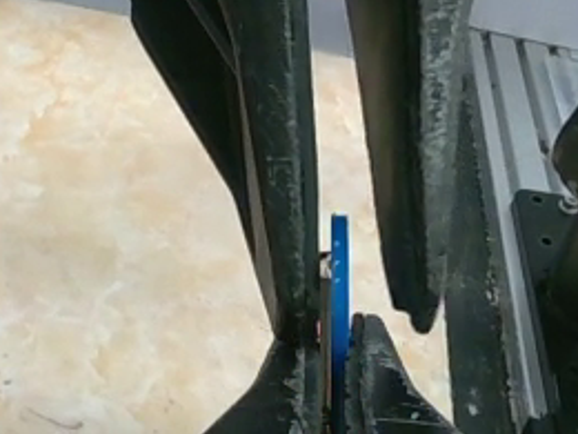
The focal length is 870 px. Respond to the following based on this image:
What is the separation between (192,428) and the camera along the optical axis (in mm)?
404

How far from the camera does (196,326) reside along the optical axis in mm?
449

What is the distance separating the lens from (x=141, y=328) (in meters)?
0.442

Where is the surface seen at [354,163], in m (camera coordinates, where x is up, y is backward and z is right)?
(0.035, -0.571, 0.044)

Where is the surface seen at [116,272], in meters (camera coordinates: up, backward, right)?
(-0.030, -0.468, -0.091)

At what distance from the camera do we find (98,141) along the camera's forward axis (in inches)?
21.44

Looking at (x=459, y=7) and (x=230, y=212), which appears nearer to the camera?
(x=459, y=7)

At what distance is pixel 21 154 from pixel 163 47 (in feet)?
1.281

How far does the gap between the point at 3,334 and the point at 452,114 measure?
0.355m

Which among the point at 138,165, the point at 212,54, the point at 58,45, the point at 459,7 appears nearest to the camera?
the point at 459,7

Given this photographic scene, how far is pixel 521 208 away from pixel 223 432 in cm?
48.3

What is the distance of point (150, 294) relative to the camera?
18.09 inches

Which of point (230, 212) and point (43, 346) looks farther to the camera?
point (230, 212)

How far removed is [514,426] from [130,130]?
294 millimetres

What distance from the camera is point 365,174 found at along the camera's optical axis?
56.6cm

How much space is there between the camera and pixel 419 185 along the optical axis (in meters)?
0.117

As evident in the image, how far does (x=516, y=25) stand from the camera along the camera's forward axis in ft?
2.393
